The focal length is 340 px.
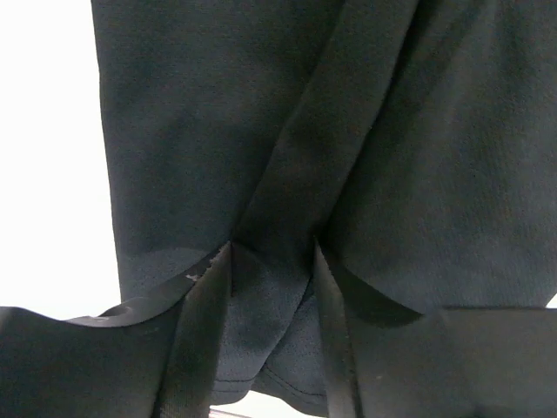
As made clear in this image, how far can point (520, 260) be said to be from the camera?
13.9 centimetres

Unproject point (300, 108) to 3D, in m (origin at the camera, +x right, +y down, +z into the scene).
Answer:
(0.005, -0.033, 0.116)

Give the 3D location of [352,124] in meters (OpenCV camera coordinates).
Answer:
(0.022, -0.028, 0.115)

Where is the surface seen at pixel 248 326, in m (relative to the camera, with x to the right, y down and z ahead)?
(-0.017, 0.055, 0.154)

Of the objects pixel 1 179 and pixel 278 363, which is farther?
pixel 278 363

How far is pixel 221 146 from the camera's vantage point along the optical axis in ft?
0.417

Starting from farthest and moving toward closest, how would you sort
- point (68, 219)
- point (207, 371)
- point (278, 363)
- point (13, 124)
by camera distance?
point (278, 363), point (68, 219), point (13, 124), point (207, 371)

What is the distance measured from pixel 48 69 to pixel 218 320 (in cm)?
10.5

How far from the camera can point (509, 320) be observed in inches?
1.31

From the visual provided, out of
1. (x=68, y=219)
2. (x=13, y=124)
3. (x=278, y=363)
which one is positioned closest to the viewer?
(x=13, y=124)

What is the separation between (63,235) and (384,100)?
0.147 meters

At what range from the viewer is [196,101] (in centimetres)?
12.0

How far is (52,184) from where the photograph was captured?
0.456 feet

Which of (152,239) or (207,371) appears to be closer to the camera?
(207,371)

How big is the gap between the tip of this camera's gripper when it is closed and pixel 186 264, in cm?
3.9

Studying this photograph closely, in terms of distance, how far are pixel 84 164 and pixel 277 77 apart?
83 millimetres

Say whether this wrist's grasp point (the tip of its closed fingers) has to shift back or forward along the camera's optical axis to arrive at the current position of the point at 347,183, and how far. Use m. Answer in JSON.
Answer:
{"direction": "back", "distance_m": 0.019}

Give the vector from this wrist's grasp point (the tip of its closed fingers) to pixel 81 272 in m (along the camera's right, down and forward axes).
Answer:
(-0.093, 0.013, 0.014)

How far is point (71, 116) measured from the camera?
0.124m

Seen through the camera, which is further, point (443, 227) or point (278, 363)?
point (278, 363)

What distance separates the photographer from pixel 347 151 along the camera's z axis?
0.120 m

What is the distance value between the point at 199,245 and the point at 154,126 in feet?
0.169

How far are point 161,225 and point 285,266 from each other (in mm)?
54

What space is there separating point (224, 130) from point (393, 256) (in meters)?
0.084

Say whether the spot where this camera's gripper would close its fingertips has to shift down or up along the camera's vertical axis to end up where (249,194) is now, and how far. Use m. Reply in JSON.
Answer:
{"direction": "up", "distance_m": 0.024}

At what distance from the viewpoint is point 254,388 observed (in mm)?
191

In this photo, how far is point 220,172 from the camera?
132 millimetres
